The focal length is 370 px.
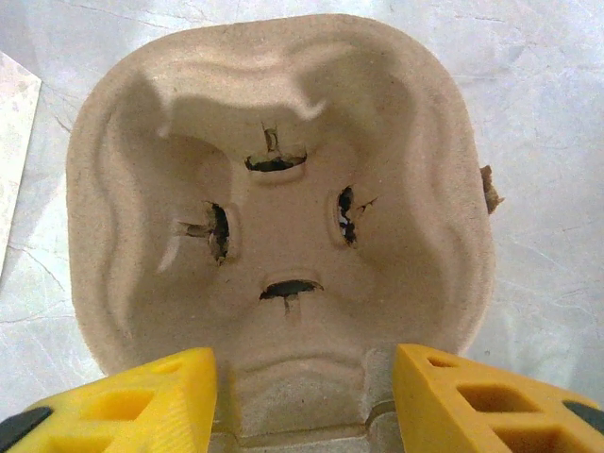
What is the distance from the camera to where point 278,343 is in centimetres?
9.2

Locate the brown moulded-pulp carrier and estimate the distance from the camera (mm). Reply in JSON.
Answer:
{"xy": [283, 142], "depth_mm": 126}

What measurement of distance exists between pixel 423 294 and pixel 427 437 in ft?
0.118

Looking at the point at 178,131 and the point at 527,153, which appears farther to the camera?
the point at 527,153

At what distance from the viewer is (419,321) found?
0.095m

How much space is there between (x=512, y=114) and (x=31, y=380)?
0.254 metres

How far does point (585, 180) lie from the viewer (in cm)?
16.9

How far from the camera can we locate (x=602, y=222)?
0.167 m

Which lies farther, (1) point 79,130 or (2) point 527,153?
(2) point 527,153

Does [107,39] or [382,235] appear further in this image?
[107,39]

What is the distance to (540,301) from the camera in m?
0.163

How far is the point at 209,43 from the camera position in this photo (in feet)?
0.328

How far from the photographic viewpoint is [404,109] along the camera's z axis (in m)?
0.101

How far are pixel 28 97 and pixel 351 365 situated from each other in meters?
0.201

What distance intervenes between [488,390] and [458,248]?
3.4cm

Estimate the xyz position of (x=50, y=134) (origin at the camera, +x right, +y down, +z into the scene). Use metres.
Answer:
(-0.122, -0.046, 0.182)

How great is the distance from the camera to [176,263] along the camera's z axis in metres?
0.107

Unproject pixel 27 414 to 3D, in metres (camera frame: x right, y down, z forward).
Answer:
(-0.046, 0.032, 0.062)
